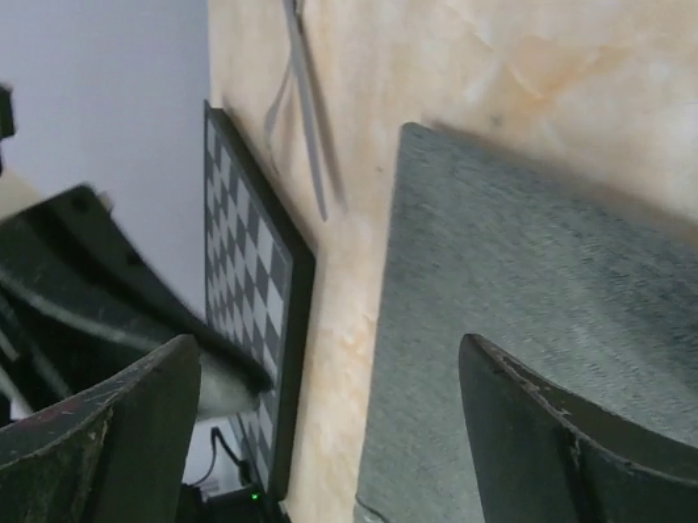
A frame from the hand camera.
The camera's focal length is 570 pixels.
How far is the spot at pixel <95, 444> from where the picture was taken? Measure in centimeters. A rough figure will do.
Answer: 8 centimeters
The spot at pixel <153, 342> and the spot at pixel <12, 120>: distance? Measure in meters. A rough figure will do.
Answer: 0.12 meters
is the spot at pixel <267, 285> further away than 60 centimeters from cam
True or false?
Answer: False
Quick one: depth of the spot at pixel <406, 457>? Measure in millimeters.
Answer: 309 millimeters
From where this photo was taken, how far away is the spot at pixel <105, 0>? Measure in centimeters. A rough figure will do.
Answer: 65 centimeters
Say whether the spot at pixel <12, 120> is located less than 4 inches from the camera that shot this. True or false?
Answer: False
